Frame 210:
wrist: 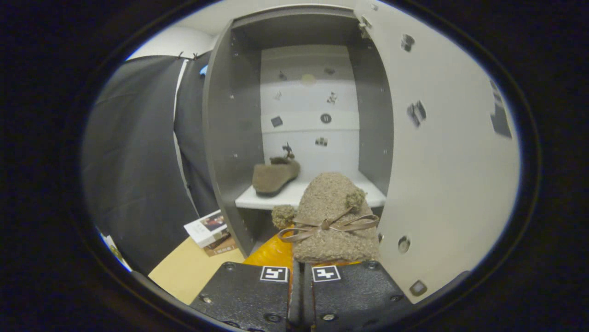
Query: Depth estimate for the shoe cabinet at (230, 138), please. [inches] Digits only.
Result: 12.2
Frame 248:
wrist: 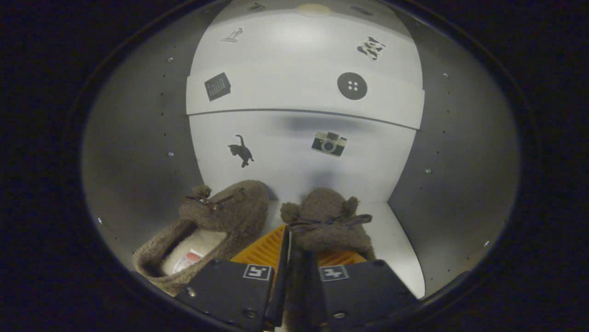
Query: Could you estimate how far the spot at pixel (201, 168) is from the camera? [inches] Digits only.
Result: 8.4
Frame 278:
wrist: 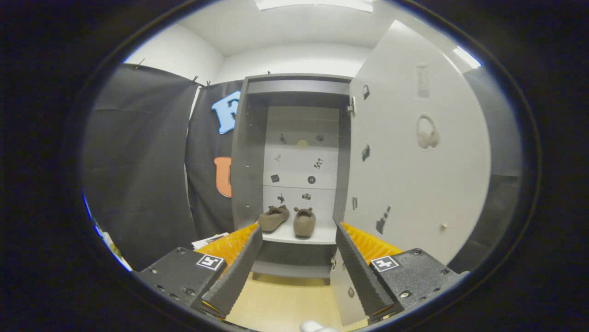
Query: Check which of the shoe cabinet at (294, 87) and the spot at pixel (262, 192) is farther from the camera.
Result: spot at pixel (262, 192)
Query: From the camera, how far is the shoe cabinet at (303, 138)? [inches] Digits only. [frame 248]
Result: 7.2
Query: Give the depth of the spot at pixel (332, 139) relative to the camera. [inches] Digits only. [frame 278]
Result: 26.8
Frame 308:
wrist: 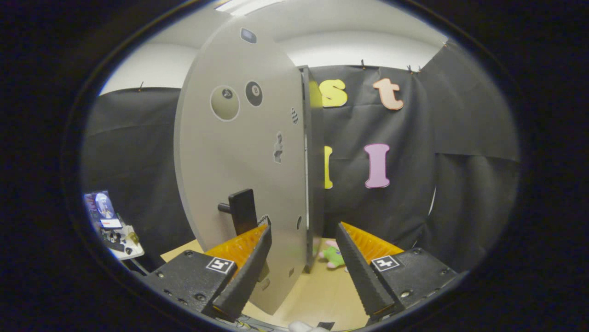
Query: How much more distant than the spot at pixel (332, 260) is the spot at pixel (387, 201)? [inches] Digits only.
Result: 10.9
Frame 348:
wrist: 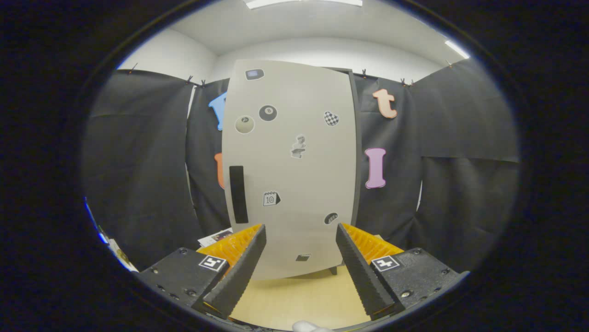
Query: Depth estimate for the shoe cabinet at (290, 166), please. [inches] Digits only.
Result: 12.7
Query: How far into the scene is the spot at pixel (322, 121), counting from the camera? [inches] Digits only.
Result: 13.4
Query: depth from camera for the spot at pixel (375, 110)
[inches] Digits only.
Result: 34.1
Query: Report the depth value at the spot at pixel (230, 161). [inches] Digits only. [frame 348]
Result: 10.7
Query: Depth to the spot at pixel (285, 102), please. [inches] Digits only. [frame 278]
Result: 24.1
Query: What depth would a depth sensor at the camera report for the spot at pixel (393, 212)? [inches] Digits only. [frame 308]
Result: 32.9
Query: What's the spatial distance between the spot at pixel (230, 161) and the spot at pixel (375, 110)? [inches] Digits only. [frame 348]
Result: 39.6
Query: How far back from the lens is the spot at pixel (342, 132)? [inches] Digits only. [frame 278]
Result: 24.2
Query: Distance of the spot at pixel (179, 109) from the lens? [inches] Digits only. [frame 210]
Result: 26.2
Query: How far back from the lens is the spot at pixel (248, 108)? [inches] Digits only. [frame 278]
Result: 18.5
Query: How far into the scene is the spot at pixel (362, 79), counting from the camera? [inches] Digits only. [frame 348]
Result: 33.2
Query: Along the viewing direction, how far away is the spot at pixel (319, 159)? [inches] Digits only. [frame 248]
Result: 7.9
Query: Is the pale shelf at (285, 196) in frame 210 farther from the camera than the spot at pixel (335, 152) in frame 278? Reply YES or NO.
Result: NO
